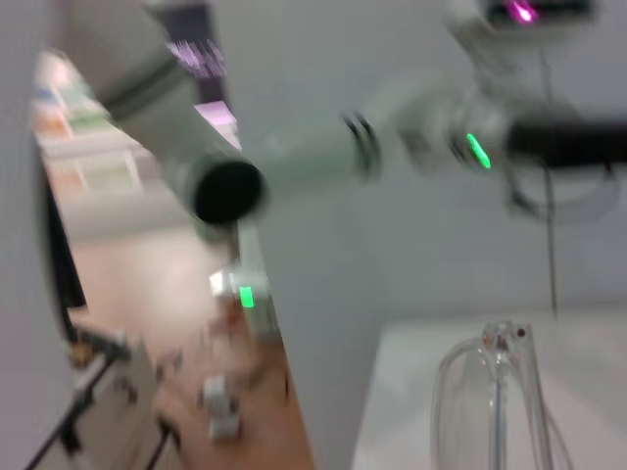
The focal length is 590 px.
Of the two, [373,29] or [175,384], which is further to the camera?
[175,384]

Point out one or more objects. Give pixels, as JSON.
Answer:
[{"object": "clear glasses", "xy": [499, 399]}]

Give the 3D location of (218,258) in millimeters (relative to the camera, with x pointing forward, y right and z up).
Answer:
(3418, -584, -123)

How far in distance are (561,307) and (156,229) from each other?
3427 mm

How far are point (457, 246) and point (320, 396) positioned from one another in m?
0.300

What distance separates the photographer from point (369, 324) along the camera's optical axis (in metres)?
0.830

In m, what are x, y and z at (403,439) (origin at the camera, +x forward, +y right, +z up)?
(0.605, 0.084, -0.205)

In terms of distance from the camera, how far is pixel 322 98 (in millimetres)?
706

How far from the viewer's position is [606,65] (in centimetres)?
66.5

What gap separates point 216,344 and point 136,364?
3.428ft

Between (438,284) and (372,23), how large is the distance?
1.126ft

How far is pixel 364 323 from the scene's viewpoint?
83.1cm

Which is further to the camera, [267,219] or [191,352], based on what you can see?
[191,352]

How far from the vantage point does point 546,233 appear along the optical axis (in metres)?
0.759

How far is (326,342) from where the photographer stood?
84.6 cm

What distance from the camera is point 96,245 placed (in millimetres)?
3919

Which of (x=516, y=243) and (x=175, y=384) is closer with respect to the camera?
(x=516, y=243)

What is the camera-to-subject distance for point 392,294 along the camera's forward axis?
2.663 feet
